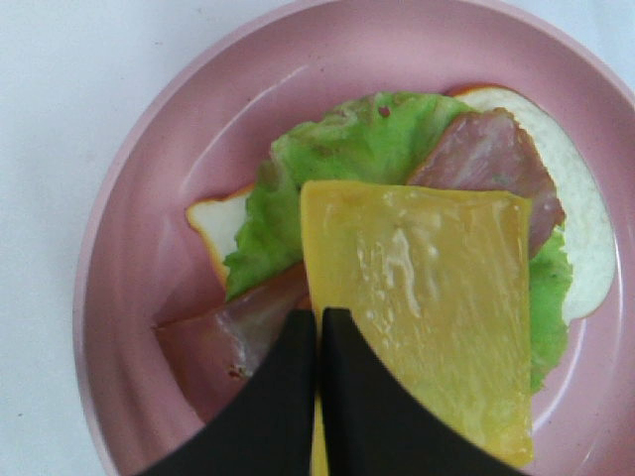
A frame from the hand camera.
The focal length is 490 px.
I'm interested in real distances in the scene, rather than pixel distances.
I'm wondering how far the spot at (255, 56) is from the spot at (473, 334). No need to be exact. 11 cm
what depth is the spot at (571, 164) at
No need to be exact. 17 cm
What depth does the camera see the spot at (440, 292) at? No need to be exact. 14 cm
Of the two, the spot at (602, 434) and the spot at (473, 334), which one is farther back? The spot at (602, 434)
